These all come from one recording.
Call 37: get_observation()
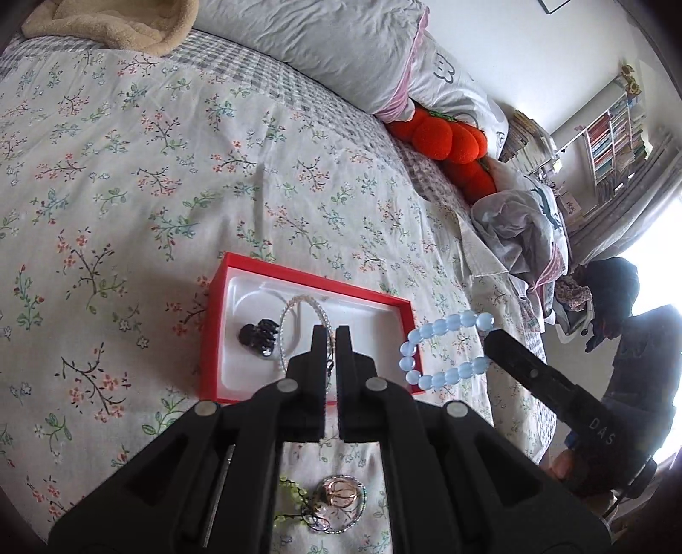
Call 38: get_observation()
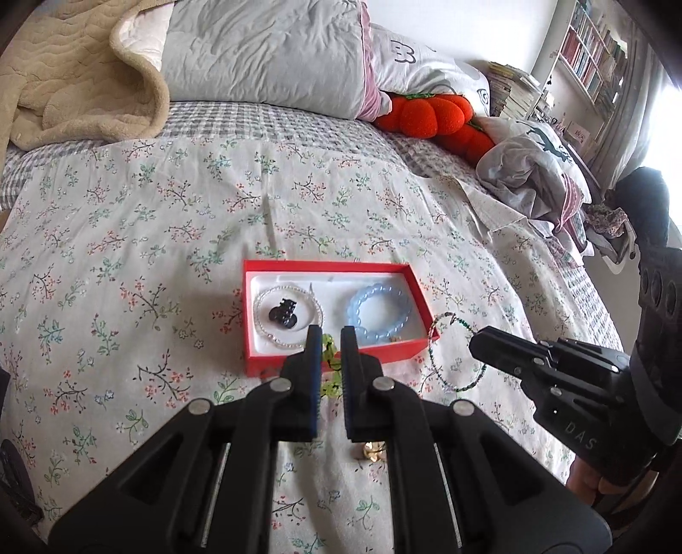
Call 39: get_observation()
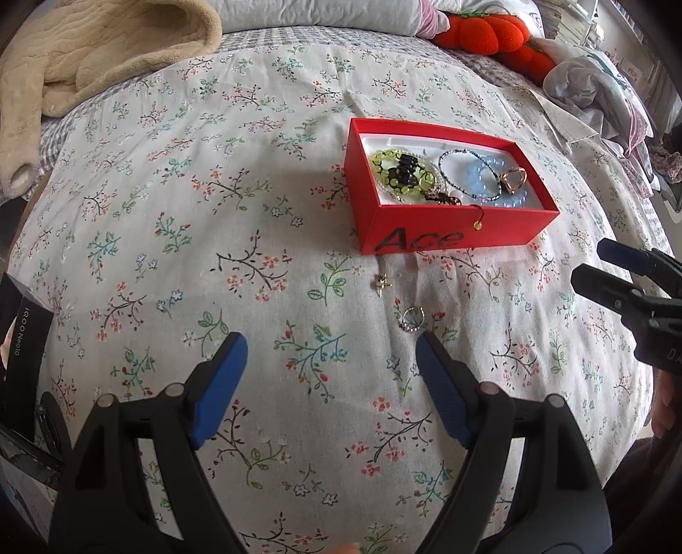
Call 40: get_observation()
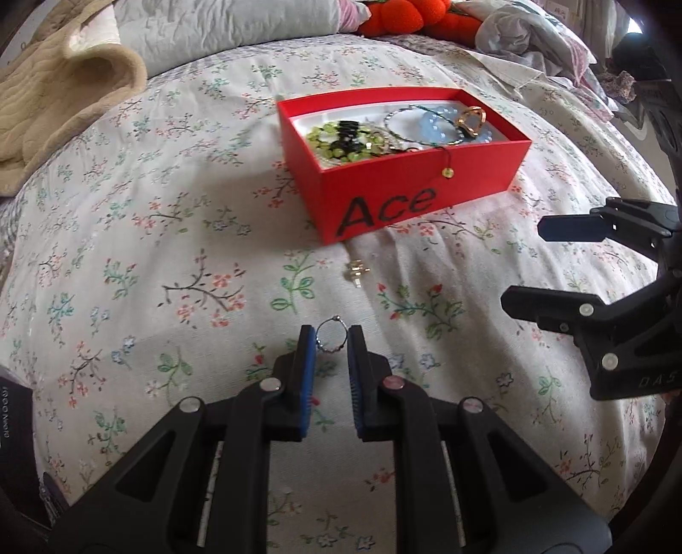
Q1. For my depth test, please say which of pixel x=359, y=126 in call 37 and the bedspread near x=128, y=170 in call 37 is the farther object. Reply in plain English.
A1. Comparing pixel x=359, y=126 in call 37 with the bedspread near x=128, y=170 in call 37, the object at greater depth is pixel x=359, y=126 in call 37.

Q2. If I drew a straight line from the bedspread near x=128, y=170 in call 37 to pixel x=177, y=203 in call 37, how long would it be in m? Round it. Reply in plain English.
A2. The actual distance between the bedspread near x=128, y=170 in call 37 and pixel x=177, y=203 in call 37 is close to 0.07 meters.

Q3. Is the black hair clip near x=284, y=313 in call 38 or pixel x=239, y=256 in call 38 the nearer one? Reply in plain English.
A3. In the comparison between the black hair clip near x=284, y=313 in call 38 and pixel x=239, y=256 in call 38, the closer to the camera is the black hair clip near x=284, y=313 in call 38.

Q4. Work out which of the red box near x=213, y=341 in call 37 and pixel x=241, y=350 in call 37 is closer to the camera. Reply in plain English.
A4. Weighing the red box near x=213, y=341 in call 37 against pixel x=241, y=350 in call 37 for camera distance, the nearer is the red box near x=213, y=341 in call 37.

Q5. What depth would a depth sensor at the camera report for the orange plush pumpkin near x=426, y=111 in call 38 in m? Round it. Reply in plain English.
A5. The z-distance from the camera to the orange plush pumpkin near x=426, y=111 in call 38 is 0.66 meters.

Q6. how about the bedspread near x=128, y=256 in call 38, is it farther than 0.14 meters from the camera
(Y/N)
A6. Y

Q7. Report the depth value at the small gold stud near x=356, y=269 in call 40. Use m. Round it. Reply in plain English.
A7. Measured from the camera, the small gold stud near x=356, y=269 in call 40 is 0.16 meters away.

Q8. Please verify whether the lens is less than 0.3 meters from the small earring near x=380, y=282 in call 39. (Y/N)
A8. Y

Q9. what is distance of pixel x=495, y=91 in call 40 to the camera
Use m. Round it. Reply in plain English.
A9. The depth at pixel x=495, y=91 in call 40 is 0.35 meters.

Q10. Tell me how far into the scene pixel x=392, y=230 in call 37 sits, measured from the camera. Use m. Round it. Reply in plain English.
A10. The depth at pixel x=392, y=230 in call 37 is 0.43 meters.

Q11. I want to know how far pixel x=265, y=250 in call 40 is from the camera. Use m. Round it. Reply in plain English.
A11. The camera sees pixel x=265, y=250 in call 40 at a depth of 0.16 meters.

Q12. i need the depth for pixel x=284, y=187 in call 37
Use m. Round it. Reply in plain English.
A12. Pixel x=284, y=187 in call 37 sits 0.32 meters from the camera.

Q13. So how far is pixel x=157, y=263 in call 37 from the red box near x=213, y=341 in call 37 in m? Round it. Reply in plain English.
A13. From pixel x=157, y=263 in call 37 to the red box near x=213, y=341 in call 37 it is 0.09 meters.

